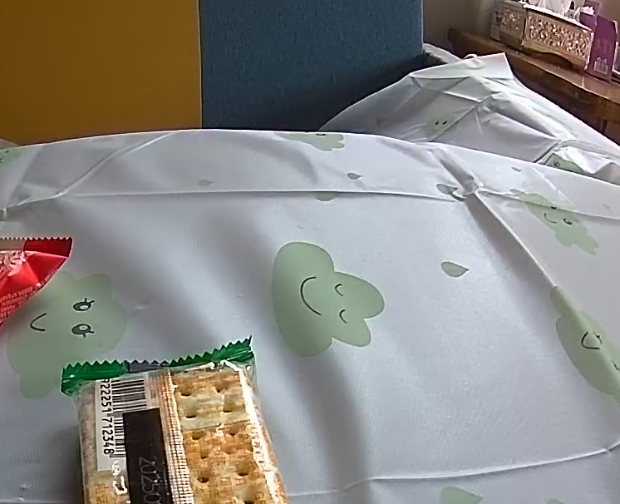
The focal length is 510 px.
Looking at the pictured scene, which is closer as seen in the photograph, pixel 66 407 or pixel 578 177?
pixel 66 407

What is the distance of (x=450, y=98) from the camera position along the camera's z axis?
69.0 centimetres

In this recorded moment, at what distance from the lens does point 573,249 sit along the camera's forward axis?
262 millimetres

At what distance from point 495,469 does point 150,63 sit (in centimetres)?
79.1

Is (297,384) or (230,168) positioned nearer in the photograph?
(297,384)

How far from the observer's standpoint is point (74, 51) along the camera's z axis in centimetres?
73.5

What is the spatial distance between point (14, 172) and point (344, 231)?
0.198 m

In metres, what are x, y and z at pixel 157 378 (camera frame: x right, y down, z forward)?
(-0.040, 0.033, 0.128)

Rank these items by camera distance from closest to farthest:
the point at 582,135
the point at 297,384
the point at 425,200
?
the point at 297,384, the point at 425,200, the point at 582,135

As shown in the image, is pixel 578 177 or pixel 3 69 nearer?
pixel 578 177

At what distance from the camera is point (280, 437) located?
139 millimetres

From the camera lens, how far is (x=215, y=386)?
0.128m

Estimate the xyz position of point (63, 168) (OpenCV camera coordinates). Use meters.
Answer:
(-0.141, -0.056, 0.277)

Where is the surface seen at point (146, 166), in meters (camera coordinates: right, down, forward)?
(-0.090, -0.051, 0.280)

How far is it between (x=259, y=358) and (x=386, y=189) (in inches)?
5.92

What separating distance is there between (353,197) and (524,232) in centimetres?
9.6

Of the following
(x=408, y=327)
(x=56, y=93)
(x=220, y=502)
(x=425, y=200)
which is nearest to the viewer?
(x=220, y=502)

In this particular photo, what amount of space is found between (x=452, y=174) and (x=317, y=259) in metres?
0.141

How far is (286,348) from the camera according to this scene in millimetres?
170

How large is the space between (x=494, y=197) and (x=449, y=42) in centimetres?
102.2

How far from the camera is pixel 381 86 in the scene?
840mm

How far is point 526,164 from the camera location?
1.214ft

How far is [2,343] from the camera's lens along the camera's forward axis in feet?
0.511
